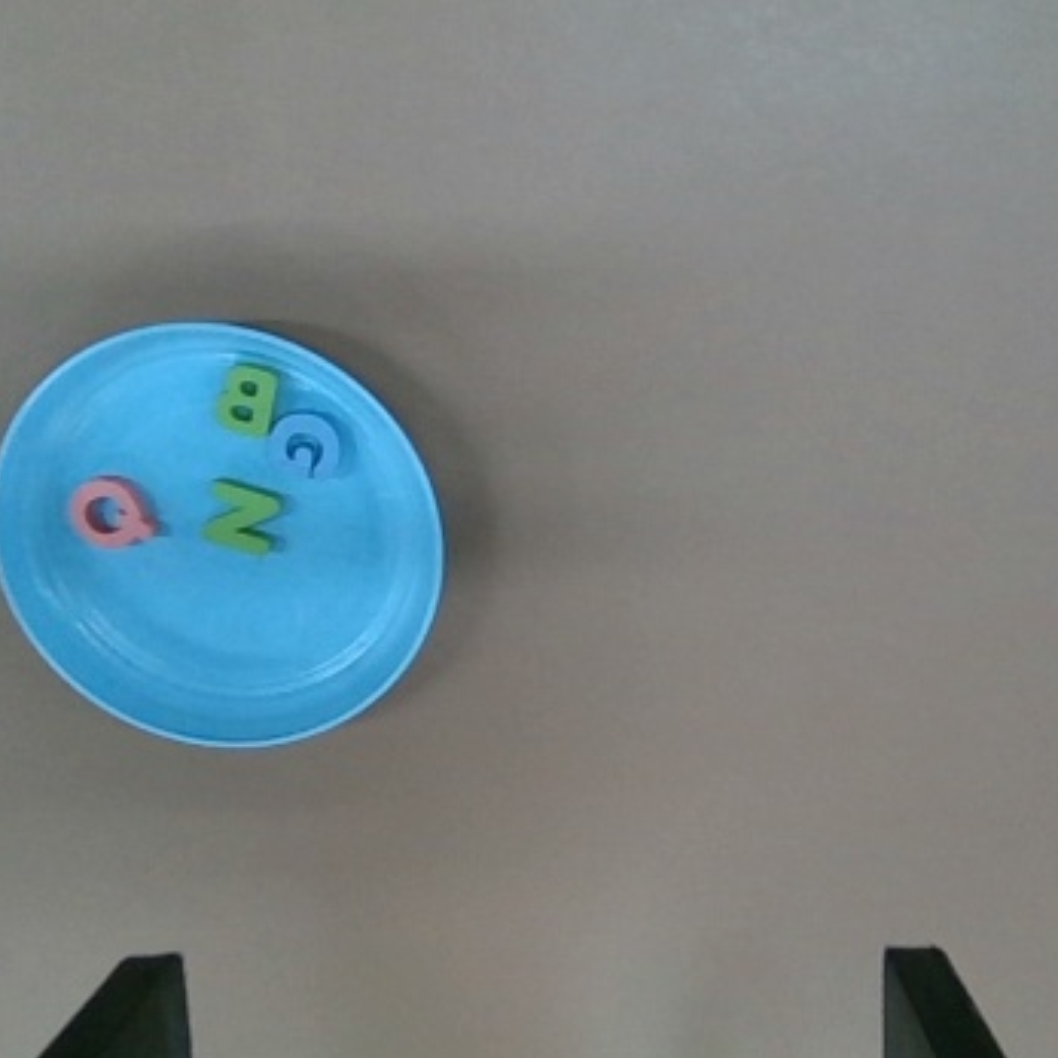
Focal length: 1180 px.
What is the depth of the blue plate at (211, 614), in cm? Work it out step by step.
Physical size ≈ 19.7 cm
Edges: (9, 431), (423, 638)
Apparent size = √((423 − 9)² + (638 − 431)²) = 463 px
Depth = focal length × physical size / apparent size = 1180 × 19.7 / 463 = 50.2 cm
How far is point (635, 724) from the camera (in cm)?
57.7
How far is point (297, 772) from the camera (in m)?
0.584
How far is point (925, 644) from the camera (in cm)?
56.6
